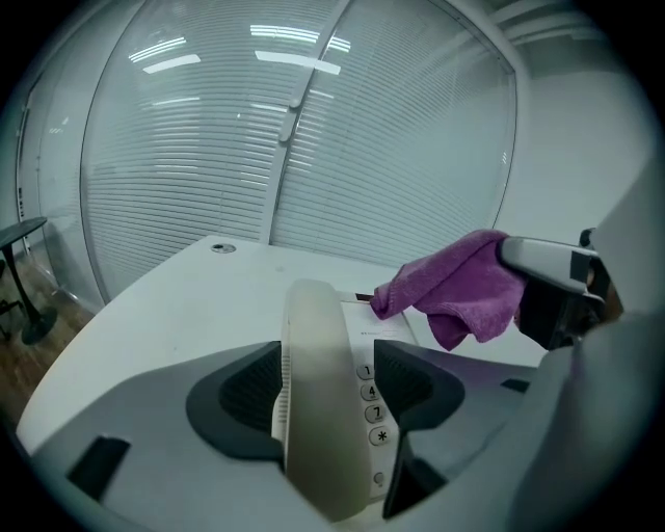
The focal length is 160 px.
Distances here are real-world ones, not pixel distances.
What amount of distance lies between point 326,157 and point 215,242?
425mm

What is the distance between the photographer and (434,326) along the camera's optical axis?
0.395ft

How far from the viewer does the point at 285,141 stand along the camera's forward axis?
0.370 m

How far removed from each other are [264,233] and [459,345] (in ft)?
1.988

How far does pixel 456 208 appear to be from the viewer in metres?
0.584

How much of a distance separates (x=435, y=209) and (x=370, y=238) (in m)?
0.317

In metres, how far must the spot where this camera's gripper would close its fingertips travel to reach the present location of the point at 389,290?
0.064

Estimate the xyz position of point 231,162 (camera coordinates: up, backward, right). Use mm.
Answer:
(307, -375, -309)

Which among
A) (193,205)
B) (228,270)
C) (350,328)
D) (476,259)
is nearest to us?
(476,259)

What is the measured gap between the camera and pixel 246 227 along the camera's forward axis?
46.6 cm

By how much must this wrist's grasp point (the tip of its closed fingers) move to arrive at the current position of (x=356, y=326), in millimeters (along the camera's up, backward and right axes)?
(-17, -61, 18)

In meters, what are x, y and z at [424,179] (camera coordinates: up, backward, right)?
(0.325, -0.509, 0.344)

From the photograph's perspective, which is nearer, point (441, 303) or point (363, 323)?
point (441, 303)

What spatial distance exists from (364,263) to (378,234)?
123 mm

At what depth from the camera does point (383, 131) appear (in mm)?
419

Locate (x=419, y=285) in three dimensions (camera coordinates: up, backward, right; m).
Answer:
(-0.019, -0.131, 0.076)

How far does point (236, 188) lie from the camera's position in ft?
1.349

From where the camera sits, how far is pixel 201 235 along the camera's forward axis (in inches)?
17.42

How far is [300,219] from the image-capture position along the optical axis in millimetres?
503

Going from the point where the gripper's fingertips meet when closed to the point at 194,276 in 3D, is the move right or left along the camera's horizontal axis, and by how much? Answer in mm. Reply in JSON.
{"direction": "left", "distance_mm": 278}

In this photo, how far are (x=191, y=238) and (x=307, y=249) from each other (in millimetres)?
421

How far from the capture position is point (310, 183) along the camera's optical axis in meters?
0.459

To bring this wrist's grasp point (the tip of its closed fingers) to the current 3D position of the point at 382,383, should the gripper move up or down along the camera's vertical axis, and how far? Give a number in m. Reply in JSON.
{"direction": "down", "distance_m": 0.018}

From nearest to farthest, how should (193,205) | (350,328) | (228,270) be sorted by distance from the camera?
(350,328), (228,270), (193,205)

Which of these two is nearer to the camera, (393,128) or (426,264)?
(426,264)

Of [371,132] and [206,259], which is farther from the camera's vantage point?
[371,132]

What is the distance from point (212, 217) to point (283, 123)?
36.5cm
